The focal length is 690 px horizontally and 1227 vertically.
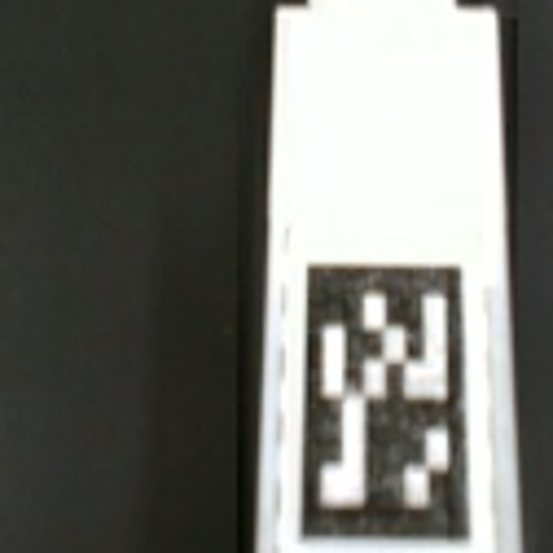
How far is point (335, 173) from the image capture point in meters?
0.093

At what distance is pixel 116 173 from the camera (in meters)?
0.132

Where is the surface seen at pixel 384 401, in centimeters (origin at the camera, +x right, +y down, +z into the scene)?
(1.3, 0.9, 8.4)

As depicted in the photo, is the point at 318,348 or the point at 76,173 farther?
the point at 76,173

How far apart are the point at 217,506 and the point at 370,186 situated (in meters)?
0.042

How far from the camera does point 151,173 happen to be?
5.16 inches

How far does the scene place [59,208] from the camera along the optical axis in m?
0.131

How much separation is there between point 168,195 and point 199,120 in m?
0.010

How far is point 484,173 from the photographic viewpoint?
90mm

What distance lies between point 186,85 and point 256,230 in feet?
0.074

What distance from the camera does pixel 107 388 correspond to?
12.1cm

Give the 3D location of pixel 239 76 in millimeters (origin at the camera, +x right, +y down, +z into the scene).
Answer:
(-7, -21, 134)

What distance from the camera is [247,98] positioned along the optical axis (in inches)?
5.24

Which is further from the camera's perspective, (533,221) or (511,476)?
(533,221)

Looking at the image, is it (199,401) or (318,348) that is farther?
(199,401)

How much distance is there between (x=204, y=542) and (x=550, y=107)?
0.251 ft

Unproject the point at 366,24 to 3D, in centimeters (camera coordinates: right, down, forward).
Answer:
(1.3, -2.0, 9.8)

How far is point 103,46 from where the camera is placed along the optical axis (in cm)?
13.9

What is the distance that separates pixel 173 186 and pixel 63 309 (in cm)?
2.2

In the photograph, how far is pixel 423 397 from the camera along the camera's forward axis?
0.083 metres

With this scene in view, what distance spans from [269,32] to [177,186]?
0.081 ft
